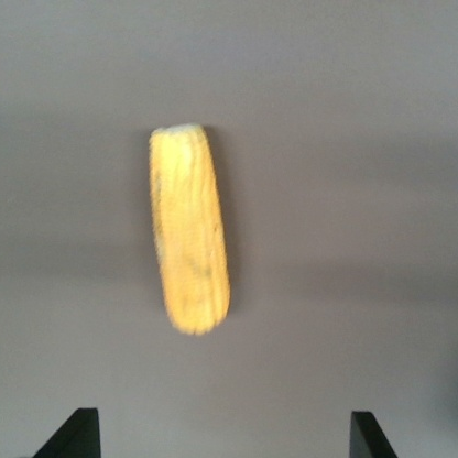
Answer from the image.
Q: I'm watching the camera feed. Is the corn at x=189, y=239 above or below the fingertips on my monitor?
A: above
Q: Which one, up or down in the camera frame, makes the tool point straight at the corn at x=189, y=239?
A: up
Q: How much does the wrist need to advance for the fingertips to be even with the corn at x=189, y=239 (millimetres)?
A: 139
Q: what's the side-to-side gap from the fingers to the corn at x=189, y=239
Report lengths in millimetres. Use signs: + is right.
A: -34
